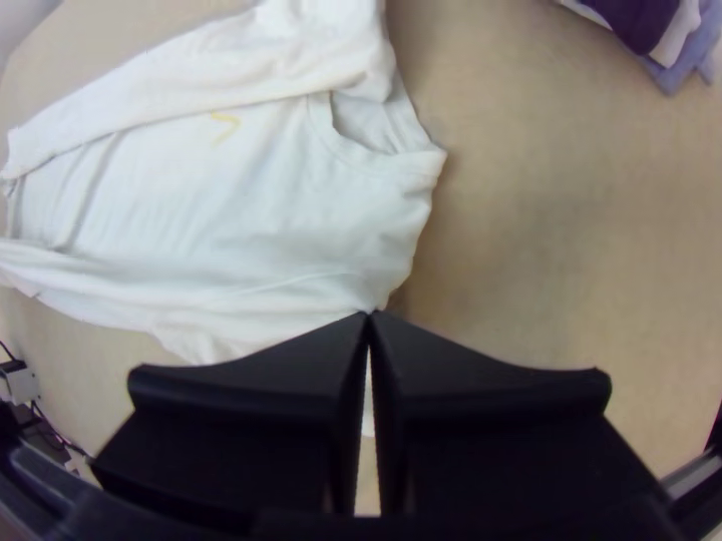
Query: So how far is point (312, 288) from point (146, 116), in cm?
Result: 22.7 cm
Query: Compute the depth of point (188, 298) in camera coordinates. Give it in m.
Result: 0.240 m
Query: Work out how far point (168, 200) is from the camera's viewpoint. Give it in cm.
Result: 25.4 cm
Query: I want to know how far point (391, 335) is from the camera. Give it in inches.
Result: 3.1 in
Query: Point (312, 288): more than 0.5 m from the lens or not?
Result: no
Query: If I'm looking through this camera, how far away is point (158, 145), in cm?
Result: 25.2 cm
